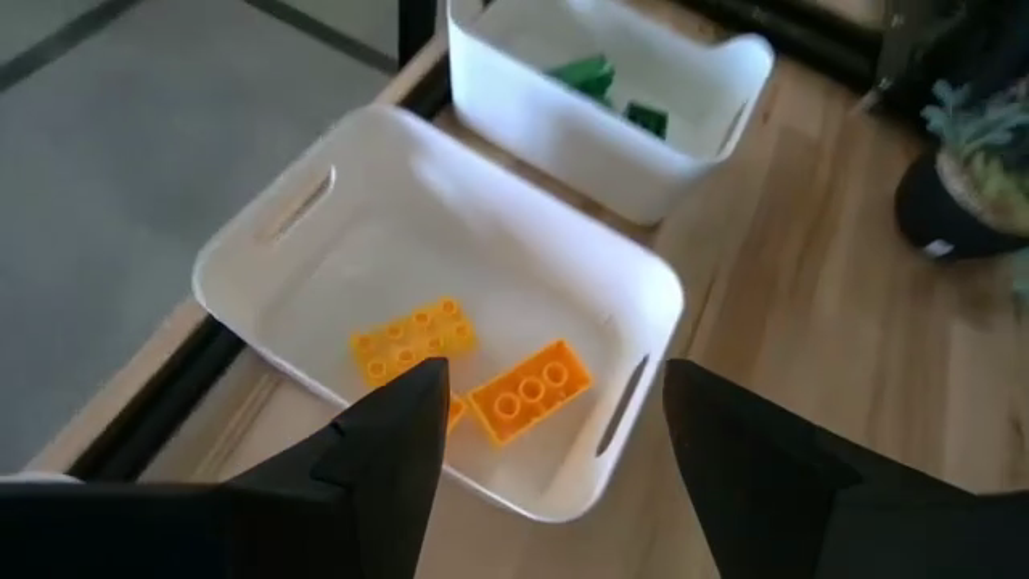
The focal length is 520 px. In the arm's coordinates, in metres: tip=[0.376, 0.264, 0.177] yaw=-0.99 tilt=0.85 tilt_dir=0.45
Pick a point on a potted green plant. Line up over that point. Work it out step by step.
Potted green plant: pixel (962, 192)
Going straight down, the gripper lands at: (486, 497)
Offset right in the picture ≈ 0.317 m
Offset up in the picture ≈ 0.195 m
Picture right, in the arm's axes = (cos(yaw), sin(yaw)) = (cos(-0.99), sin(-0.99)) = (0.549, -0.836)
Picture up, in the arm's axes = (-sin(yaw), cos(yaw)) = (0.836, 0.549)
Move = offset right · picture right + offset up · picture up = 0.317 · (0.549, -0.836) + 0.195 · (0.836, 0.549) = (0.337, -0.158) m
Target = tip + move = (0.376, 0.264) + (0.337, -0.158) = (0.713, 0.106) m
Length of the move = √(0.337² + (-0.158)²) = 0.372 m
Lined up to begin with (within 0.02 m)? 0.372 ≥ 0.02, so no
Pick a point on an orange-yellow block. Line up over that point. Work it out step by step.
Orange-yellow block: pixel (537, 386)
Going straight down, the gripper lands at: (486, 497)
Offset right in the picture ≈ 0.023 m
Offset up in the picture ≈ 0.054 m
Picture right, in the arm's axes = (cos(yaw), sin(yaw)) = (cos(-0.99), sin(-0.99)) = (0.549, -0.836)
Picture up, in the arm's axes = (-sin(yaw), cos(yaw)) = (0.836, 0.549)
Move = offset right · picture right + offset up · picture up = 0.023 · (0.549, -0.836) + 0.054 · (0.836, 0.549) = (0.058, 0.010) m
Target = tip + move = (0.376, 0.264) + (0.058, 0.010) = (0.434, 0.274) m
Length of the move = √(0.058² + 0.010²) = 0.059 m
Lined up to begin with (within 0.02 m)? 0.059 ≥ 0.02, so no
